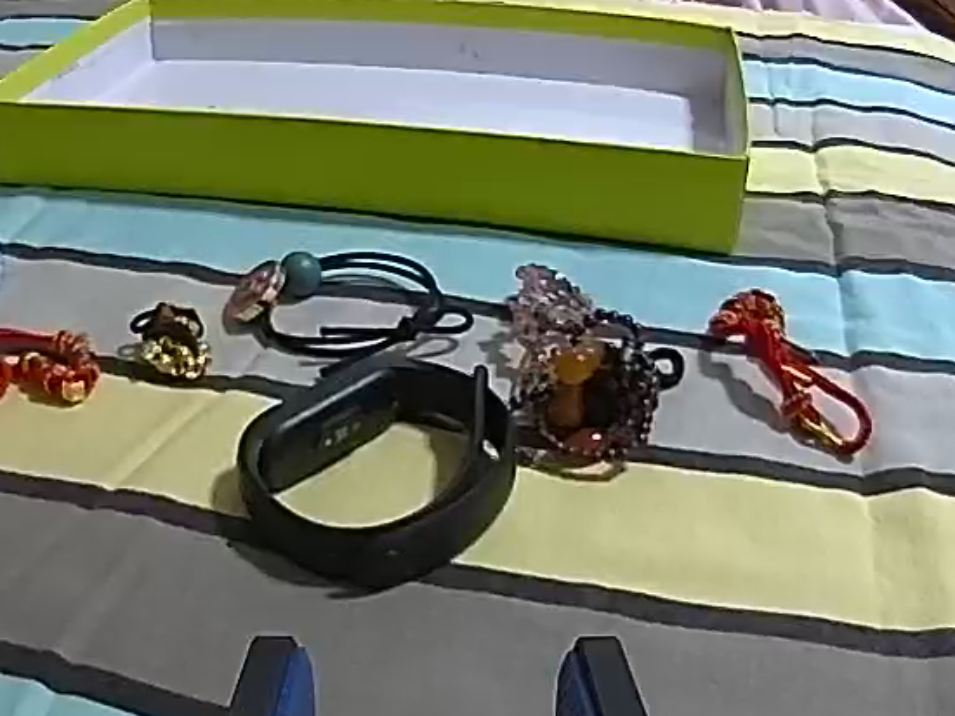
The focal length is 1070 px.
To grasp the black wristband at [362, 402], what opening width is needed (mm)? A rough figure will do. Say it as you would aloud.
sixty-six millimetres
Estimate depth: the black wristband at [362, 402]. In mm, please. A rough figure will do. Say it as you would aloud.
two hundred fifty-eight millimetres
